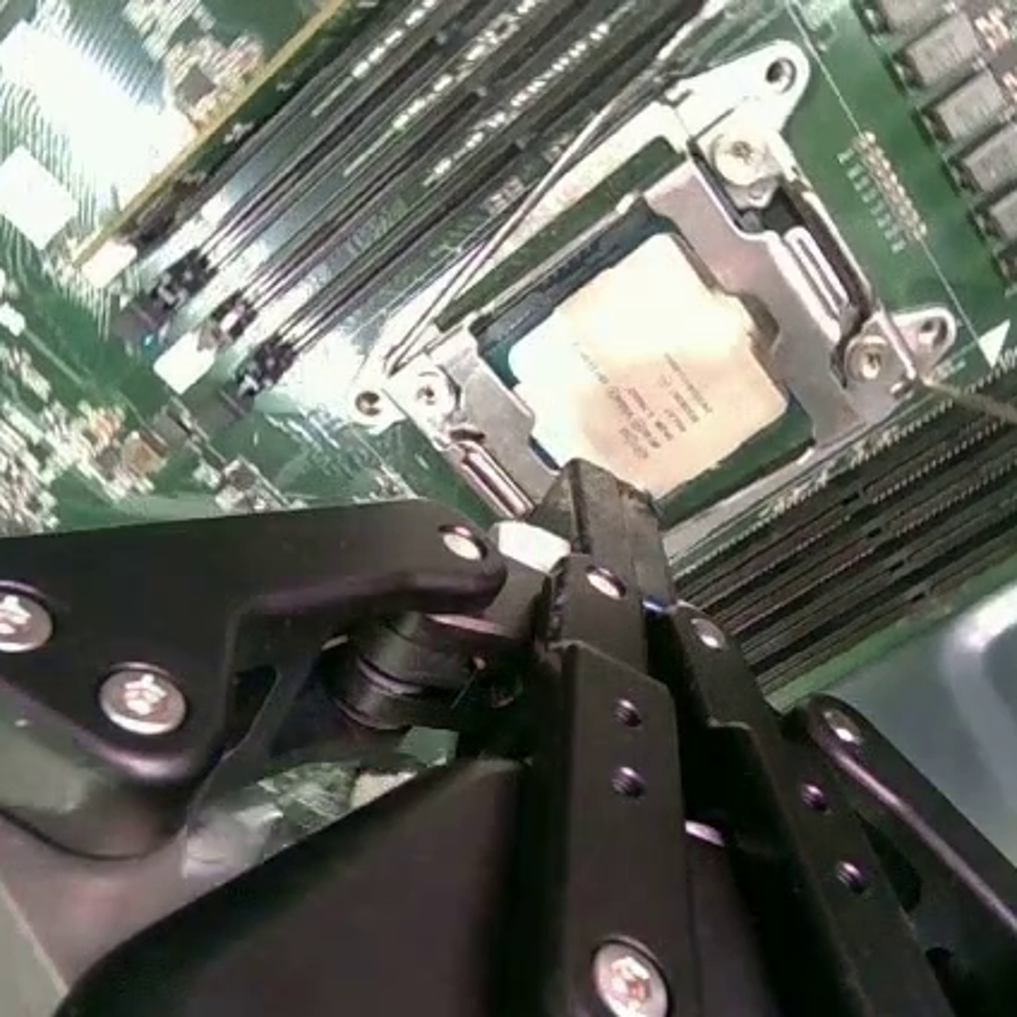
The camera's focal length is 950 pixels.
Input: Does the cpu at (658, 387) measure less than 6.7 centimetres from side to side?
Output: yes
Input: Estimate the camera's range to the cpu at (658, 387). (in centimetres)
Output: 18.2 centimetres
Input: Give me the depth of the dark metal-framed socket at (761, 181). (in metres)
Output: 0.167 metres
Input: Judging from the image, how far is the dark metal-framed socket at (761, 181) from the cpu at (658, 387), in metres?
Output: 0.040 metres
